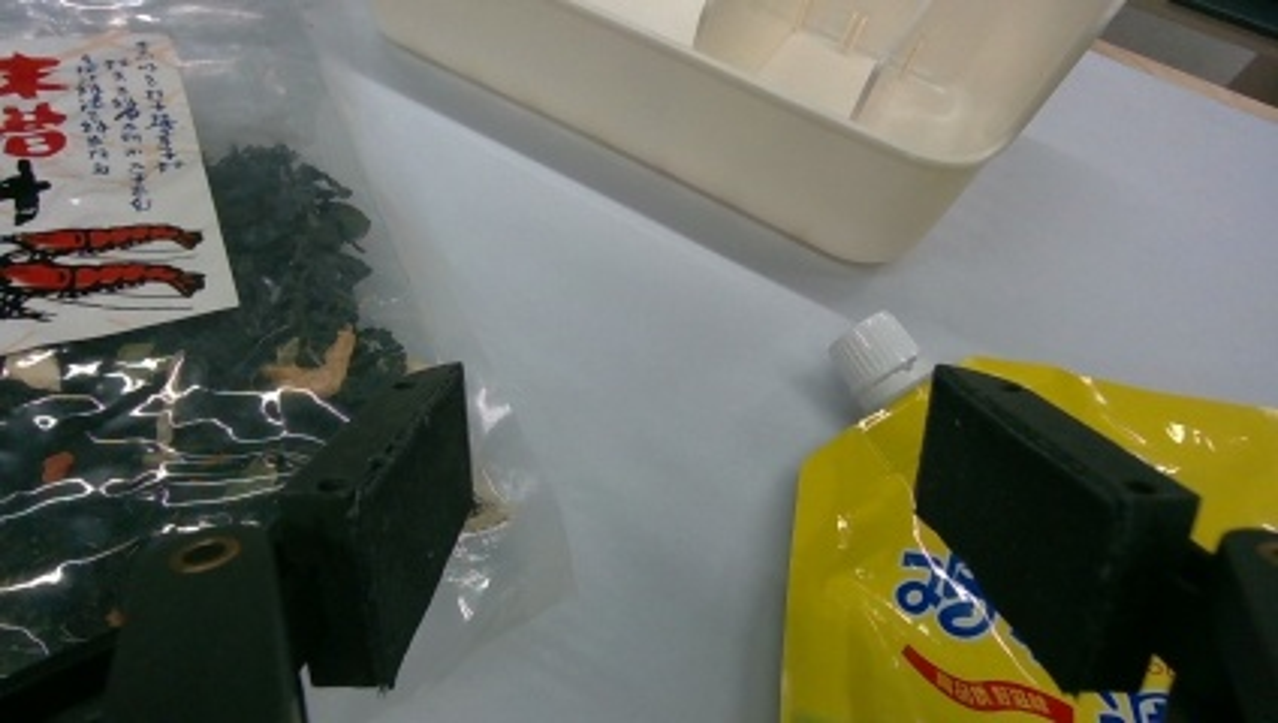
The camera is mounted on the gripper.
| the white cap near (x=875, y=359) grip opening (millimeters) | 19 |
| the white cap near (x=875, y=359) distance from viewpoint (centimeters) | 16 |
